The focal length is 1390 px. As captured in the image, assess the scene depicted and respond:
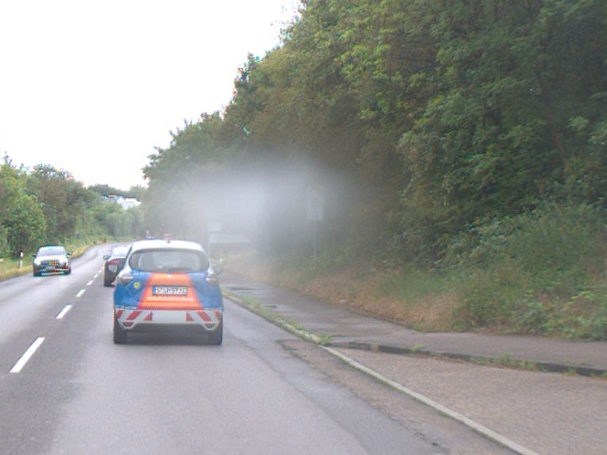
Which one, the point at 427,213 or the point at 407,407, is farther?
the point at 427,213

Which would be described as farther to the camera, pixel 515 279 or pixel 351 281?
pixel 351 281

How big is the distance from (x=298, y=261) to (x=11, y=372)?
35.8 meters

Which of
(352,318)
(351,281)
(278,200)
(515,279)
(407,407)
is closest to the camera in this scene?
(407,407)

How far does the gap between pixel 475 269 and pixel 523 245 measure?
857 mm

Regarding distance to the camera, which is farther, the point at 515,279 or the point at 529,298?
the point at 515,279

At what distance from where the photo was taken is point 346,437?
38.1ft

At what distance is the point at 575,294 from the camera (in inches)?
825

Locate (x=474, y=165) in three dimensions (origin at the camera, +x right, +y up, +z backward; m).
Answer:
(3.39, 1.18, -28.27)

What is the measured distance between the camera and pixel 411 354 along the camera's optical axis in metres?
19.4

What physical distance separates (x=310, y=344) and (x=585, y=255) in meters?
4.46

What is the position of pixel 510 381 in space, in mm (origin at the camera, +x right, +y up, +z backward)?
(2298, -1636, -15776)

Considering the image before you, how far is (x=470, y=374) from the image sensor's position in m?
16.6

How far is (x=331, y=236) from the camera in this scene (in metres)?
50.0

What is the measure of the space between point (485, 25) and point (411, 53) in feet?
17.4

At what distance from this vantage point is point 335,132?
1458 inches

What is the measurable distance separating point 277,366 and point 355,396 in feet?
12.1

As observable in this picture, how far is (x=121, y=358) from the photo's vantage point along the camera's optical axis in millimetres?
18582

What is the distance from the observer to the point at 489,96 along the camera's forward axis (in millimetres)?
26129

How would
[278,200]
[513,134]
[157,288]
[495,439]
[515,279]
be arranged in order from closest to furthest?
[495,439] → [157,288] → [515,279] → [513,134] → [278,200]

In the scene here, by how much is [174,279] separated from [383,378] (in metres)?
4.74

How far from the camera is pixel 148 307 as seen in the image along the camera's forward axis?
20306 millimetres

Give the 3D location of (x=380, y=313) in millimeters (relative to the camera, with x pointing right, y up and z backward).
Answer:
(1551, -1672, -28549)
